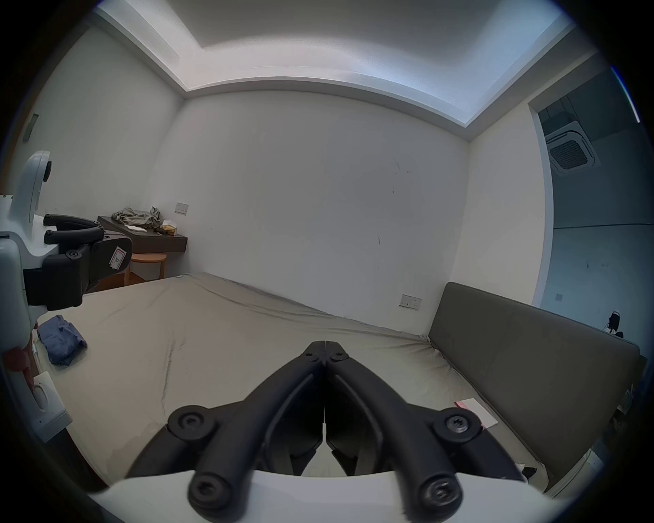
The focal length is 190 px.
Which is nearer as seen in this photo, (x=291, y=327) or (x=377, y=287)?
(x=291, y=327)

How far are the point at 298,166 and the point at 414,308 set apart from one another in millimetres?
1459

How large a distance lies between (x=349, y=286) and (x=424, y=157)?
1255 mm

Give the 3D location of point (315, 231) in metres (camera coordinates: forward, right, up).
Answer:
(1.428, -0.083, 0.225)

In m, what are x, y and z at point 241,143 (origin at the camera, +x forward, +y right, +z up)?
(1.409, -0.765, 1.056)

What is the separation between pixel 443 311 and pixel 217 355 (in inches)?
57.56

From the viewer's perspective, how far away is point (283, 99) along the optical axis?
4.466 ft

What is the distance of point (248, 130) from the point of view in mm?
1398

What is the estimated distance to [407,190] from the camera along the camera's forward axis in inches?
54.07

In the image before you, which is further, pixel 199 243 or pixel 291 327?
pixel 199 243

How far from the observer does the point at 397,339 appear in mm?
1244

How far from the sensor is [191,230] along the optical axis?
1.484m

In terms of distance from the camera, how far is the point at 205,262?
4.904 ft

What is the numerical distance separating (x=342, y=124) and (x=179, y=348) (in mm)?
1825

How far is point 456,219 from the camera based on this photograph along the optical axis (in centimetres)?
136.4

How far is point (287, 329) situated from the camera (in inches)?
39.94

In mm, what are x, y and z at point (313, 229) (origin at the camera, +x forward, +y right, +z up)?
(1428, -101, 241)

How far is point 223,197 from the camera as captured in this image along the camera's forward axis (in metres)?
1.449

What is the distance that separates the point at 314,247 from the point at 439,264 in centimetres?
101.2

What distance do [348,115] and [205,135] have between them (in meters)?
1.401

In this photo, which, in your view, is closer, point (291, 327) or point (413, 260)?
point (291, 327)
